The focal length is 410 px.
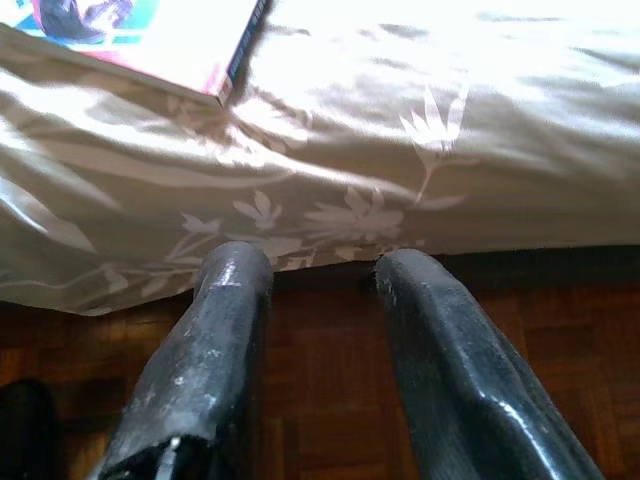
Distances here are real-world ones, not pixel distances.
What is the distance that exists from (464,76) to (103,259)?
10.26 inches

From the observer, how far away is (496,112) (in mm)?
218

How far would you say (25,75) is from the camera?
0.672ft

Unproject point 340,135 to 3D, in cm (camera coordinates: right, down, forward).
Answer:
(1.3, -5.5, 22.1)

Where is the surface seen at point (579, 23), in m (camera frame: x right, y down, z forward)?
(0.146, -0.117, 0.220)

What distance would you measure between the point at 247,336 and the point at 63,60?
0.710 feet

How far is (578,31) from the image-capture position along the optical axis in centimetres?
21.8

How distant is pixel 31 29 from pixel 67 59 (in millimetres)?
25

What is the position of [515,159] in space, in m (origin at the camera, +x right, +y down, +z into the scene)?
(0.118, -0.044, 0.236)

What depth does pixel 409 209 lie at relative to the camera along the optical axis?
0.877 ft

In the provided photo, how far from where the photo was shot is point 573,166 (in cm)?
24.2

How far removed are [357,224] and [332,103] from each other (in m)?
0.095

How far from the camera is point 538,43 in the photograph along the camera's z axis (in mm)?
216

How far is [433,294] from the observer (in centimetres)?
7.1

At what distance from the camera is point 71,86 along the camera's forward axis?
0.676 ft

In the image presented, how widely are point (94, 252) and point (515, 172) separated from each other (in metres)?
0.280

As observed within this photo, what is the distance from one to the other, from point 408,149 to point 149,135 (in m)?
0.143

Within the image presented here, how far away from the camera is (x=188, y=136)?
0.705ft
